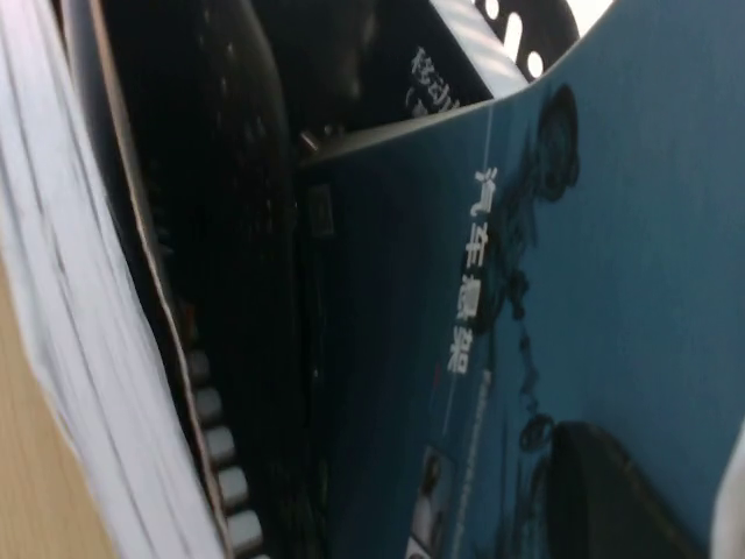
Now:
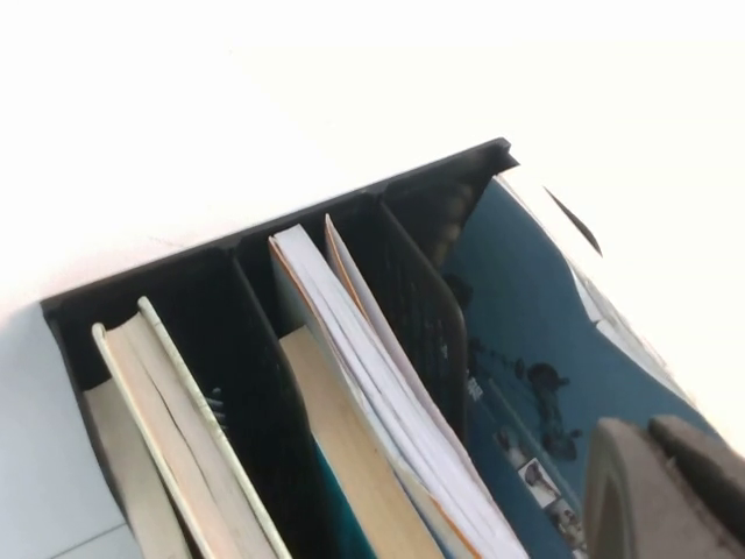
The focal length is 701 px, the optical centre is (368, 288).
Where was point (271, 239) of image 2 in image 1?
out of view
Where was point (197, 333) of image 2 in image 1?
out of view
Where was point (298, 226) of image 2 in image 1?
out of view
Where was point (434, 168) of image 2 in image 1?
out of view
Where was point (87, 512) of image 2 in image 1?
out of view
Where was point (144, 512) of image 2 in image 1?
out of view
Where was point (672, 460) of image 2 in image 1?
on the gripper
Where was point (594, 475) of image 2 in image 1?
on the gripper
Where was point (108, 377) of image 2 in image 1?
out of view
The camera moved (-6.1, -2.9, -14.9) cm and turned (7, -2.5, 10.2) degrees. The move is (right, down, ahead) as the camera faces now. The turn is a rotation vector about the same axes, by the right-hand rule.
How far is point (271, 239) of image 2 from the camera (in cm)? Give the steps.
Match in image 1: out of view, so can't triangulate
Depth by eye ~ 32.5 cm
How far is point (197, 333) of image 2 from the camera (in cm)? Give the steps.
Match in image 1: out of view, so can't triangulate
Depth by eye ~ 36.1 cm
